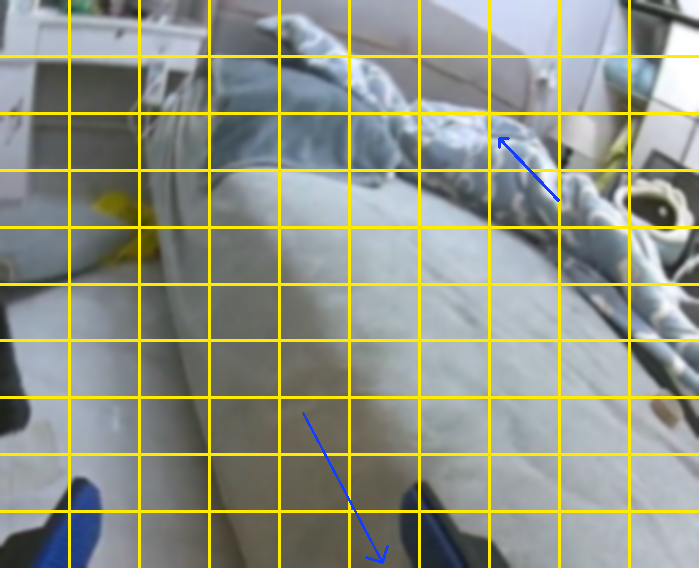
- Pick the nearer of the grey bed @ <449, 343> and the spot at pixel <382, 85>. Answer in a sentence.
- The closer one is the grey bed @ <449, 343>.
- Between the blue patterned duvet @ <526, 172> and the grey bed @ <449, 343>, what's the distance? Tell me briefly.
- Estimated: 69.3cm.
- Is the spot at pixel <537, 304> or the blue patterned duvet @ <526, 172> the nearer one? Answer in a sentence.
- The spot at pixel <537, 304> is closest.
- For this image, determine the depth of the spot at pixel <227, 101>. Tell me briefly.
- 93.8cm or so.
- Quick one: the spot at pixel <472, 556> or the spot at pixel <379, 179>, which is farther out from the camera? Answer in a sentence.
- My answer is the spot at pixel <379, 179>.
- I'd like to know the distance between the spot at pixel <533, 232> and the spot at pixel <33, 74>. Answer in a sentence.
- I get 136.8cm.
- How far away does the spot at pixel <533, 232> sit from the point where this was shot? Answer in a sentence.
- That's 105.6cm.
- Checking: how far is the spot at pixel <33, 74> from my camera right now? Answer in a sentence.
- It's about 105.4cm away.
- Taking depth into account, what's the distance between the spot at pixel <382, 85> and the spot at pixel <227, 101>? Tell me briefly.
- Roughly 53.8cm in a straight line.
